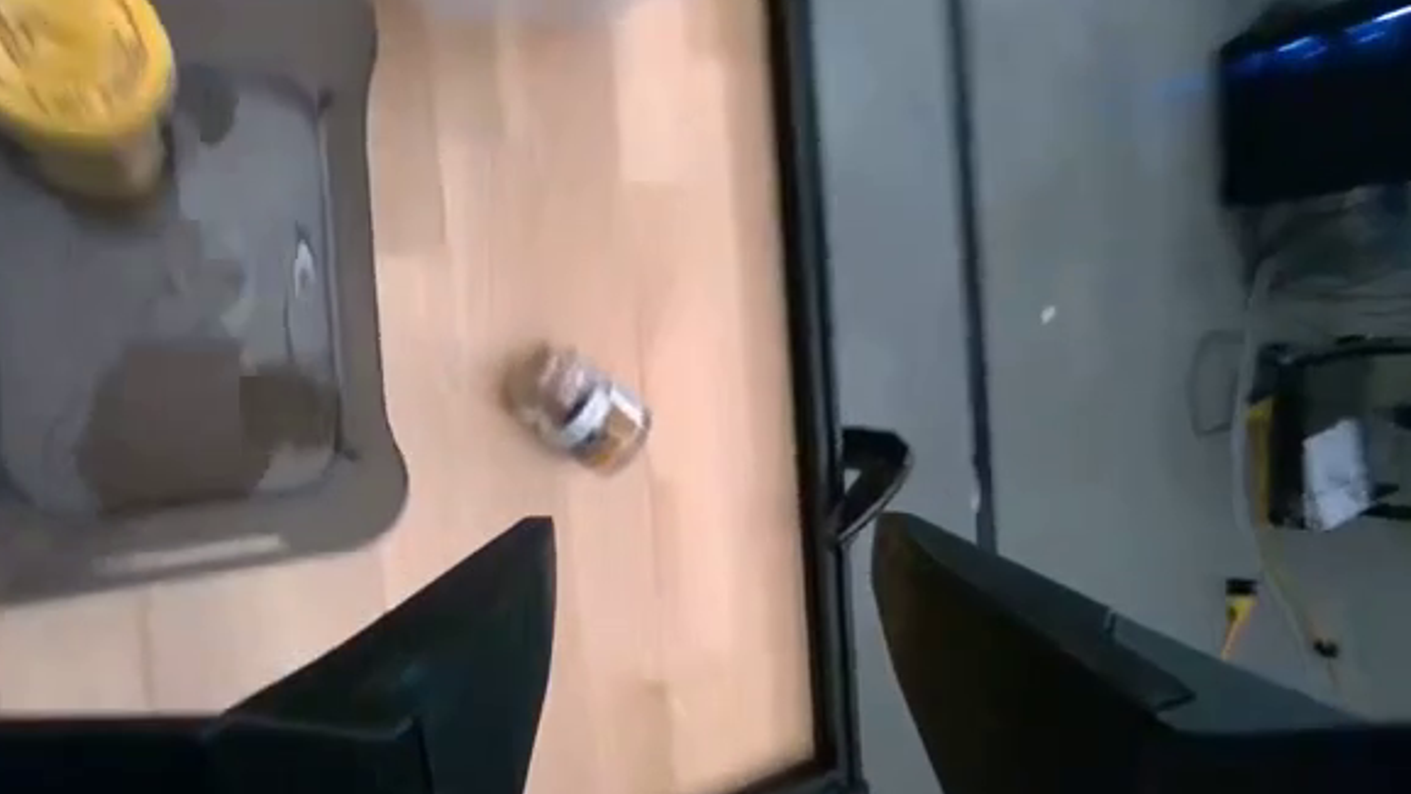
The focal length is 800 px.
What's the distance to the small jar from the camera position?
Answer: Looks like 35.6 cm.
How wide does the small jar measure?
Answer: I'd put it at 4.3 cm.
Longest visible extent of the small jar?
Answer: It comes to about 7.1 cm.
